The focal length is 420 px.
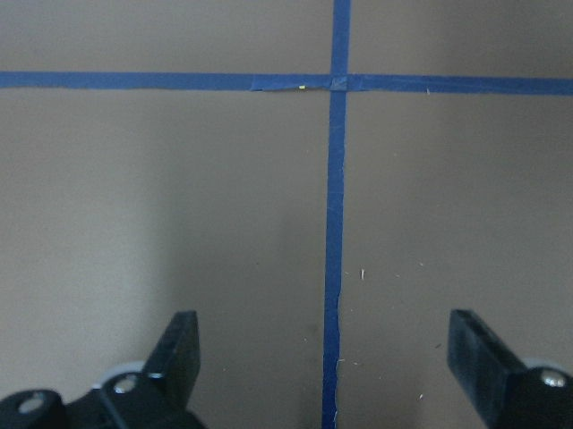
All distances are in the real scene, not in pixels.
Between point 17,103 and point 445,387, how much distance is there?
0.299m

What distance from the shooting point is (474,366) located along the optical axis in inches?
4.73

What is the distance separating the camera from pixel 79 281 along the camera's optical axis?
0.240 meters

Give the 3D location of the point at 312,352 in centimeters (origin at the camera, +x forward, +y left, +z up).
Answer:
(24.5, -1.4, -8.1)

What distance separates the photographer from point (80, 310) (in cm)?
24.0

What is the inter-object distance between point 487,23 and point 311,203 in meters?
0.147

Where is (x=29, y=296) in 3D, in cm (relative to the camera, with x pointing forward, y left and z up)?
(23.9, 15.0, -4.6)

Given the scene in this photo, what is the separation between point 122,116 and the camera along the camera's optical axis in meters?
0.237

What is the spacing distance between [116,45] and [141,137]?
54 millimetres

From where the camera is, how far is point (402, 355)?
0.806 feet

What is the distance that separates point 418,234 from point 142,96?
0.179m

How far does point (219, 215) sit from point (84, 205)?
3.05 inches

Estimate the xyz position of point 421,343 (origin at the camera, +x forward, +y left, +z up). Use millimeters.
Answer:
(246, -78, -76)

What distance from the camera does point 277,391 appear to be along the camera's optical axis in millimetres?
245

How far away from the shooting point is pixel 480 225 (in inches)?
9.64

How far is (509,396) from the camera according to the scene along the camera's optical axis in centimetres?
10.3

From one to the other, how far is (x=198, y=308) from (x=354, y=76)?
0.163 m

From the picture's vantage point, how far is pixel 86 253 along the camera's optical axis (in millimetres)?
239
